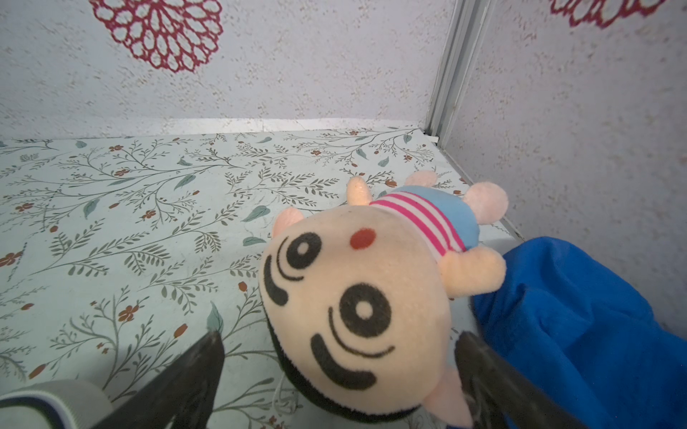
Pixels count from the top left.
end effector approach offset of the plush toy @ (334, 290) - 2.2 centimeters
